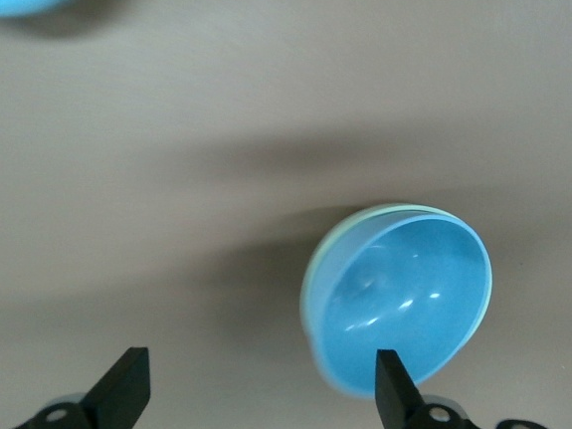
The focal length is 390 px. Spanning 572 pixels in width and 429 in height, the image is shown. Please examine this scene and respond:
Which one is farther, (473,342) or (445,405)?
(473,342)

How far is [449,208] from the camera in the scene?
1.031 ft

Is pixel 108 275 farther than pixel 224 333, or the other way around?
pixel 224 333

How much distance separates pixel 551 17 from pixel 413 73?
0.107m

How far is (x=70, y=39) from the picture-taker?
25.7 cm

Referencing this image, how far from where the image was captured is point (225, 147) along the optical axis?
0.287 metres

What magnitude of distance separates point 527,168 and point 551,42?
3.72 inches

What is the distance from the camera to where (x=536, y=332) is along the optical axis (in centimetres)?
35.9

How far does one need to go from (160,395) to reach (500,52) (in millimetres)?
399

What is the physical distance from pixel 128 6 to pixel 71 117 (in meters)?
0.087

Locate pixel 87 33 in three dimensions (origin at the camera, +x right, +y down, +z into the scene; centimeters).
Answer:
(-13.3, -12.1, 25.6)

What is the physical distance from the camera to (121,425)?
0.416 ft

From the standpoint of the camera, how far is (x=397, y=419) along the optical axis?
0.118 meters

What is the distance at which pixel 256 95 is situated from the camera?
0.910 ft

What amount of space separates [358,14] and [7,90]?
0.248 m

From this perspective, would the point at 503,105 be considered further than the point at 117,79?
Yes

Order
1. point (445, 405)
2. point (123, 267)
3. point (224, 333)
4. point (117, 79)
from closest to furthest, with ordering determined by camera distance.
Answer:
point (445, 405) → point (117, 79) → point (123, 267) → point (224, 333)

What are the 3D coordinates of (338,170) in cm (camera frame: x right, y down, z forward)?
(4.1, -3.4, 29.9)

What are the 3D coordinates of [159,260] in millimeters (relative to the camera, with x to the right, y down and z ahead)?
(-101, 37, 310)

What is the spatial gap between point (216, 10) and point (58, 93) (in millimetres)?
124

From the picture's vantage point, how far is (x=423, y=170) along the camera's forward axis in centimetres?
30.3

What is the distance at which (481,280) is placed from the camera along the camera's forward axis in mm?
275

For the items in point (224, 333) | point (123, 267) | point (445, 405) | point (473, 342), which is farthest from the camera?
point (473, 342)
